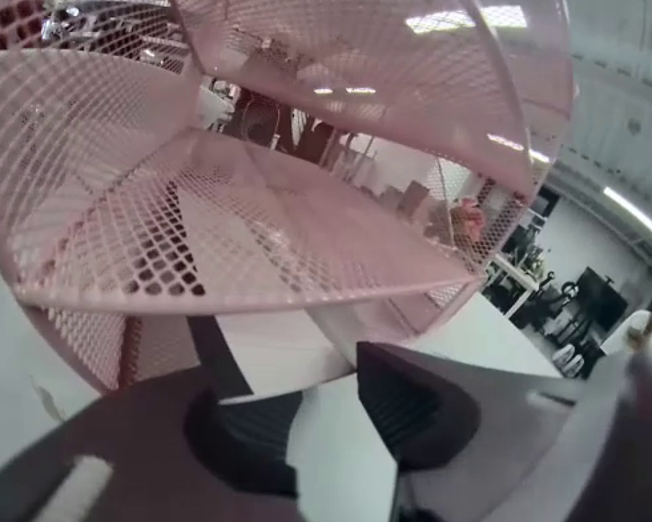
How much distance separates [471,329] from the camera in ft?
0.83

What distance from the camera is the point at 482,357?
0.20 metres

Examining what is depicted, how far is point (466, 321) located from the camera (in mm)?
266

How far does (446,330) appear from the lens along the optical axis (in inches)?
8.93

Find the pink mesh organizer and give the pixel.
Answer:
(293, 177)
